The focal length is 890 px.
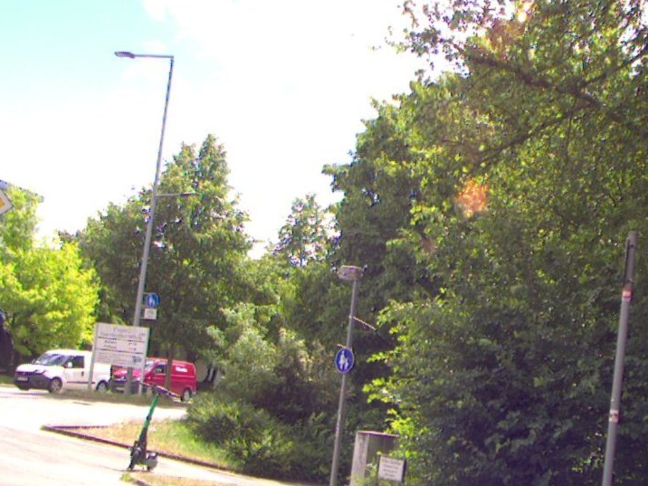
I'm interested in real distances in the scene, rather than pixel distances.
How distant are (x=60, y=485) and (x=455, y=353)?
4374 mm

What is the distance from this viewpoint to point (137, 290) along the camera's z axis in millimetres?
28682

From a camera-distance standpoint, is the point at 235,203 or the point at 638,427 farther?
the point at 235,203

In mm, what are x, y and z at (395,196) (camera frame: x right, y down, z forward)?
(2042, -1197, 25411)

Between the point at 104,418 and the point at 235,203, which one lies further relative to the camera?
the point at 235,203

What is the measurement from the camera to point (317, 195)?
38.1 metres

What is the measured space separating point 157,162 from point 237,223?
2958mm

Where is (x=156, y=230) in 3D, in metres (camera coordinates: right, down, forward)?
(-5.24, -0.32, 28.87)

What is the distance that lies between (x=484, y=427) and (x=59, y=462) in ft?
20.1

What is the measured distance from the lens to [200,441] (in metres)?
20.2

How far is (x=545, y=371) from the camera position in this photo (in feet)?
32.2

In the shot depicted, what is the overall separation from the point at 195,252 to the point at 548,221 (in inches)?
742

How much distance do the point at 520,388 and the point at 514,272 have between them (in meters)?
1.24

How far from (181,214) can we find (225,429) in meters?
9.62

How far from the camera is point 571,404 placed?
836 centimetres

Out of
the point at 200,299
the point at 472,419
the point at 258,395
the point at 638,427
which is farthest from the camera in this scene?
the point at 200,299

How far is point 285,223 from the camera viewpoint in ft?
122

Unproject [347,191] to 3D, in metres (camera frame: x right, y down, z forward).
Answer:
(0.77, -1.48, 28.01)

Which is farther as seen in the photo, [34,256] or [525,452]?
[34,256]

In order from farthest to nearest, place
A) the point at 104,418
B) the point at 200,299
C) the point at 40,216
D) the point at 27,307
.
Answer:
1. the point at 40,216
2. the point at 27,307
3. the point at 200,299
4. the point at 104,418

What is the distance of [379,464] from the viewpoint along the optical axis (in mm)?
13469

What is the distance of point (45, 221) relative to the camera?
1959 inches

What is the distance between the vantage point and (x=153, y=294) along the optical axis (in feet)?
88.7
